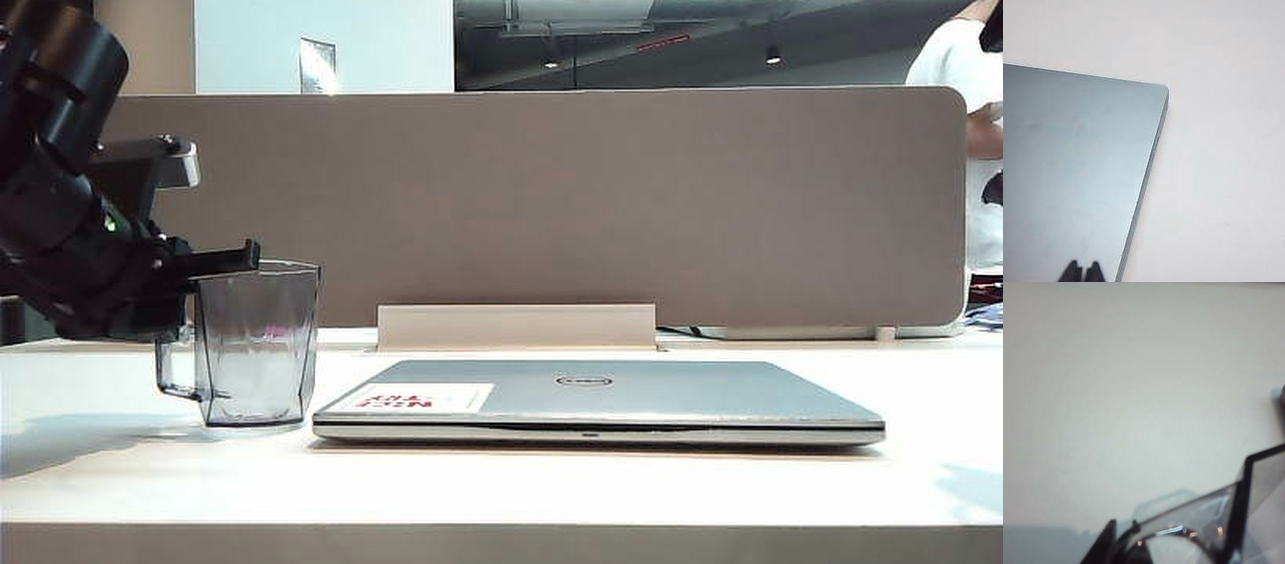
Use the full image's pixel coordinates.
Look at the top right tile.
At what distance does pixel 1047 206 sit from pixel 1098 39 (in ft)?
0.787

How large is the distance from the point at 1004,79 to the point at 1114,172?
17.1cm

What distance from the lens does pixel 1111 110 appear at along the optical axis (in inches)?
15.68

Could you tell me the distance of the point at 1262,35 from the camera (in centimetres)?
48.9

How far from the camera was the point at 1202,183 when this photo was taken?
366 mm

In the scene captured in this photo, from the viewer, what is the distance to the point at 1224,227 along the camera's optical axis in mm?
340

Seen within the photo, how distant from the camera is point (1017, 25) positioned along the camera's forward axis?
1.723ft

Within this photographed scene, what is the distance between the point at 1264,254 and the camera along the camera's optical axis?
0.326m

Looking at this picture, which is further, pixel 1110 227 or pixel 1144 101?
pixel 1144 101

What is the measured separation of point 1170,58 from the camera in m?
0.471

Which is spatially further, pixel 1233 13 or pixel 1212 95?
pixel 1233 13

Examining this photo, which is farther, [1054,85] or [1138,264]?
[1054,85]

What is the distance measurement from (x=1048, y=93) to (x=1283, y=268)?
0.262 metres

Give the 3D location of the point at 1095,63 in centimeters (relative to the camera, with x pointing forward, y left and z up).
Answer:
(47.1, 5.5, 8.9)

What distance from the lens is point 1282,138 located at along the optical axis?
393 mm

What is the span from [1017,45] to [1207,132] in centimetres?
26.0

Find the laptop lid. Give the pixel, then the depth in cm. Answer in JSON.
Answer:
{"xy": [1010, 174], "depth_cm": 35.6}

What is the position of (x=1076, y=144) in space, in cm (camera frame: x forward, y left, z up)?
(37.4, 6.1, -0.3)
